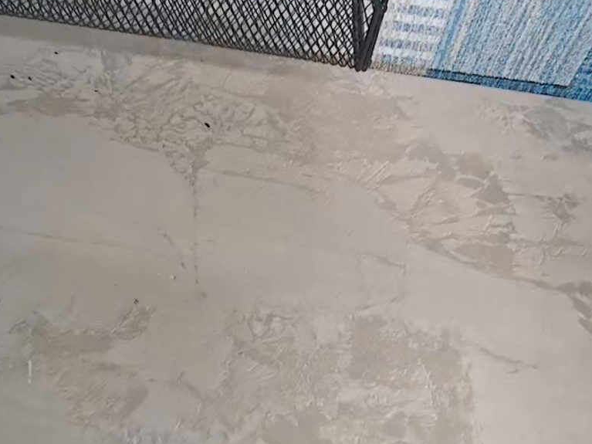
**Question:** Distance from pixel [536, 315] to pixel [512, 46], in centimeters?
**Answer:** 23.7 centimeters

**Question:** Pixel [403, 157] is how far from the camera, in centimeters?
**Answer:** 39.2 centimeters

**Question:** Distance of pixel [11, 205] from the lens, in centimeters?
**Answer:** 31.8 centimeters

